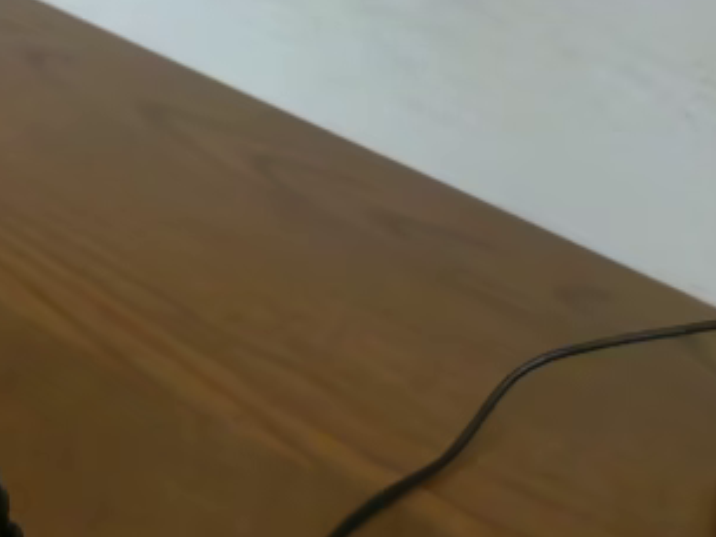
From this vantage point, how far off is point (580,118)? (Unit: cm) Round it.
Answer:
58 centimetres.
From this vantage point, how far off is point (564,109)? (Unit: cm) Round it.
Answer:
58 centimetres.
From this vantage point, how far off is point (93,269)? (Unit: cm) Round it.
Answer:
40 centimetres.
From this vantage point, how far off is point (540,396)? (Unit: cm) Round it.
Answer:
41 centimetres.
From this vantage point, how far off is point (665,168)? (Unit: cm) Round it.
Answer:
57 centimetres.
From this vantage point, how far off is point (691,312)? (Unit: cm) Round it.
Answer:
56 centimetres.
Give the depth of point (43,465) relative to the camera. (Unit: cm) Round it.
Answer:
29 centimetres.
